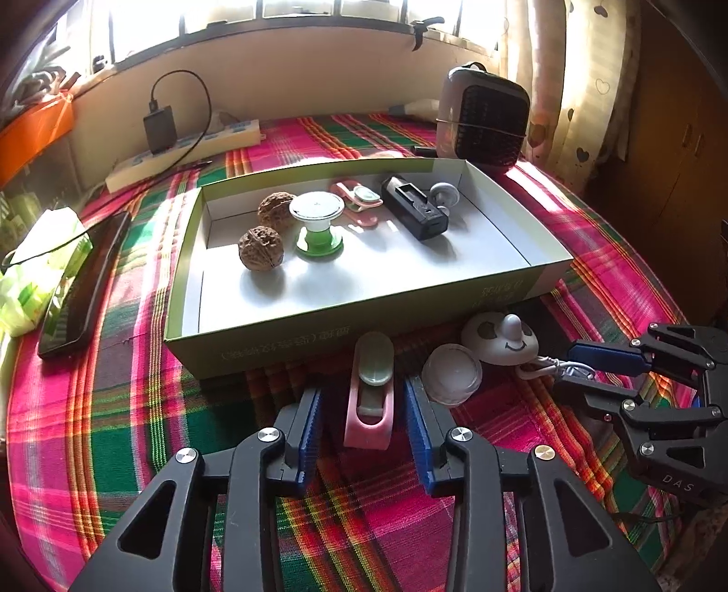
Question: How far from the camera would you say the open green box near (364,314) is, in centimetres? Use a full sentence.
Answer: From the viewpoint of this photo, the open green box near (364,314) is 12.1 cm away.

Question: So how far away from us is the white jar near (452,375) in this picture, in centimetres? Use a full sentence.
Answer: Relative to the camera, the white jar near (452,375) sits at a depth of 11.9 cm.

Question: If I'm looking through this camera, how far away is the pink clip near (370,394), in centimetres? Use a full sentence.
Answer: The distance between the lens and the pink clip near (370,394) is 10.8 cm.

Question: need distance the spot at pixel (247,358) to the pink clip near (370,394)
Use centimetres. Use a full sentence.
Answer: Measured in 3D, the distance from the spot at pixel (247,358) to the pink clip near (370,394) is 5.8 cm.

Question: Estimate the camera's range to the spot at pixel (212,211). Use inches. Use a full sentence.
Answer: The spot at pixel (212,211) has a depth from the camera of 7.7 in.

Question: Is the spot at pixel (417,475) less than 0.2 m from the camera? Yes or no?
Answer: Yes

